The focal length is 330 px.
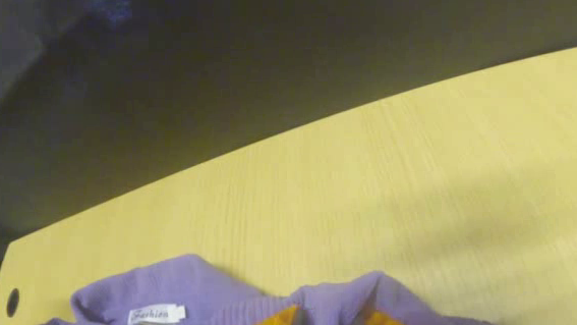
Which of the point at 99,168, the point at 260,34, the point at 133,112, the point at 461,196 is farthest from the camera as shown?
the point at 99,168

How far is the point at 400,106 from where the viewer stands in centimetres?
25.2

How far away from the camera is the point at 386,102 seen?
26.3cm

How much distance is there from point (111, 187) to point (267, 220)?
23.2 centimetres

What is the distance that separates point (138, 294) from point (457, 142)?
25.8 centimetres

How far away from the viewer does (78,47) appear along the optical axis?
21.1 cm

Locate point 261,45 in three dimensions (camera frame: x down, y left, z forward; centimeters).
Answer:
(-9.8, 2.2, 22.8)

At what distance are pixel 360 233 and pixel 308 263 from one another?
0.037 metres

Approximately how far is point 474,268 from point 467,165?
0.078 m

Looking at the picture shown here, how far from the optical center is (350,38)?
0.225m

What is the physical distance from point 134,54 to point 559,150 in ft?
1.029

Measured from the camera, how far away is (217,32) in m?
0.217

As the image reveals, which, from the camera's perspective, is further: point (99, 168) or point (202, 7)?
point (99, 168)

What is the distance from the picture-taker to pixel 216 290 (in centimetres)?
17.5

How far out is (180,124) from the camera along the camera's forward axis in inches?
11.15

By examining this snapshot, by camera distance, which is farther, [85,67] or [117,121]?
[117,121]

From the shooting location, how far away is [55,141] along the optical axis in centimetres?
28.9

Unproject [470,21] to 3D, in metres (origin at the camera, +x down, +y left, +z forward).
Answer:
(-0.130, -0.139, 0.208)

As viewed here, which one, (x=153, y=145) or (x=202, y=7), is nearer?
(x=202, y=7)

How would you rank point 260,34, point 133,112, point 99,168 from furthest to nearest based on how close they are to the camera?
point 99,168 > point 133,112 > point 260,34

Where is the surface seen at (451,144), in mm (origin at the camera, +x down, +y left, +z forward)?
(-15, -110, 203)

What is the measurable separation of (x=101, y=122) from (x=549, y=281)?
0.364 metres

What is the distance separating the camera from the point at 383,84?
25.7 cm
